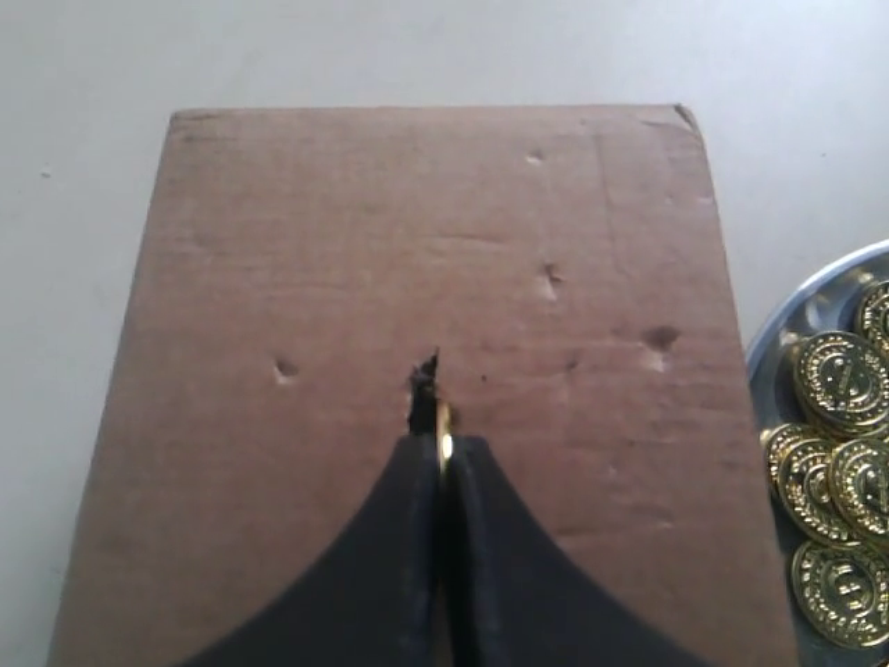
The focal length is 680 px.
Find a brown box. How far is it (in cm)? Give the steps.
Location: (542, 243)
Edges: (111, 386), (745, 386)
Span in pixels = 745 − 111 = 634 px
Physical span ≈ 13.1 cm
Distance from the camera = focal length × physical span / span in pixels = 680 × 13.1 / 634 = 14.1 cm
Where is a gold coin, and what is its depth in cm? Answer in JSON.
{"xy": [803, 489], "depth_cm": 22.3}
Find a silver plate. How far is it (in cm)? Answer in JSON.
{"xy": [825, 299], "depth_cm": 24.8}
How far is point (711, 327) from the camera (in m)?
0.142
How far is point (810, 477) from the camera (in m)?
0.225
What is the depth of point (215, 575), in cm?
12.9
